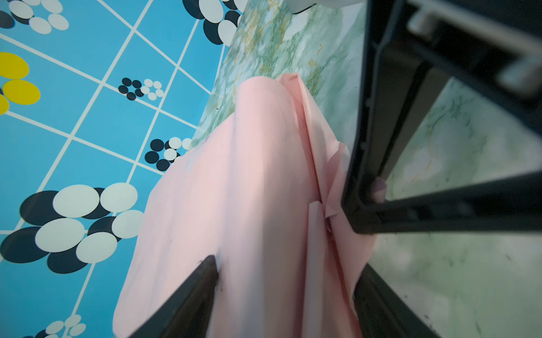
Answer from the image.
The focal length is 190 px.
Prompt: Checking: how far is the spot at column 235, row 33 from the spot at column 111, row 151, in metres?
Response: 0.339 metres.

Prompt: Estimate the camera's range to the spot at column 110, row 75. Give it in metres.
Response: 0.340 metres.

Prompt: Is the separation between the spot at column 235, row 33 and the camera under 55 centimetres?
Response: Yep.

